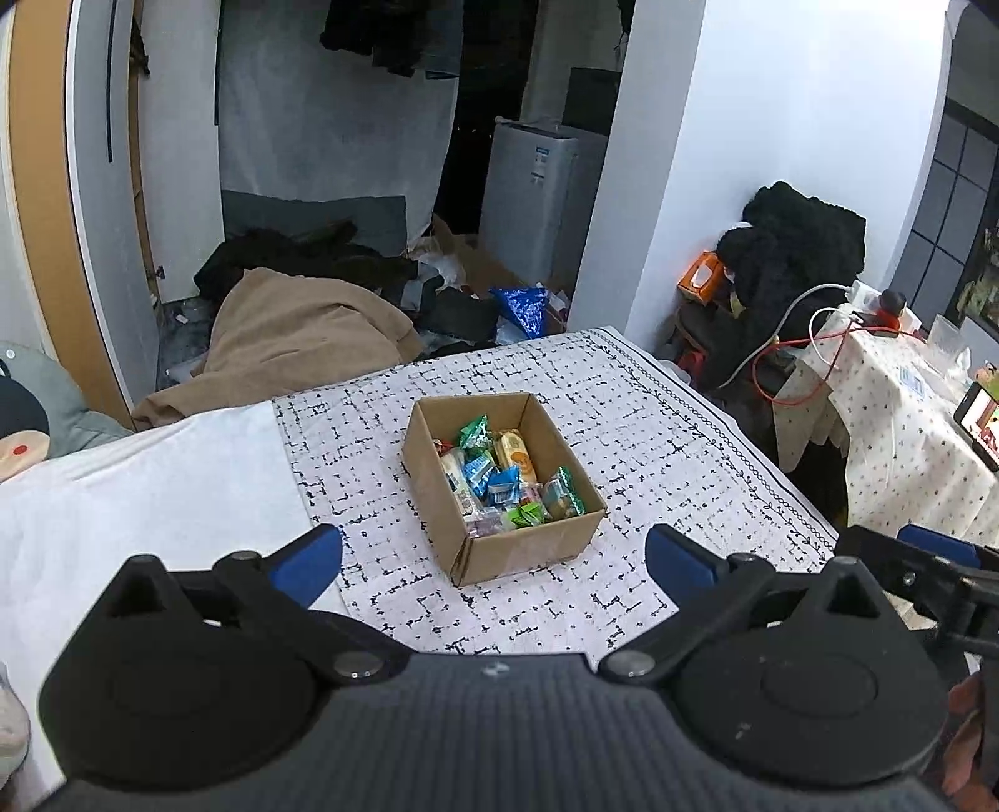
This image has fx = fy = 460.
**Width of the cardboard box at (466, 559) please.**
The width of the cardboard box at (466, 559) is 7.4 inches.

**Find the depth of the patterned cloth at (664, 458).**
From where the picture was taken, the patterned cloth at (664, 458) is about 26.2 inches away.

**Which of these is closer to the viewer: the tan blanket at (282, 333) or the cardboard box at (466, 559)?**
Out of the tan blanket and the cardboard box at (466, 559), closest to the camera is the cardboard box.

